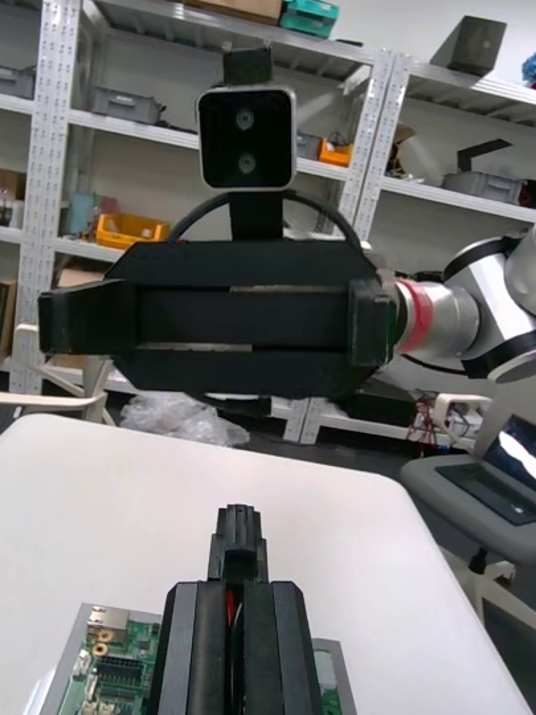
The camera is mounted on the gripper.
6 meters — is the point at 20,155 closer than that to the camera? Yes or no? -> Yes.
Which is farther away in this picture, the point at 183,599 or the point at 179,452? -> point at 179,452
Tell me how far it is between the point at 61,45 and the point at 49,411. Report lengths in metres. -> 1.80
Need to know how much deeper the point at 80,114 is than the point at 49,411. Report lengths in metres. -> 1.10
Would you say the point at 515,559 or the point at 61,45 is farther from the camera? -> point at 61,45
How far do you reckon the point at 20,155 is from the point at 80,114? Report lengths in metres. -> 0.48
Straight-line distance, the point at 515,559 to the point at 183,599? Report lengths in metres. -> 1.58
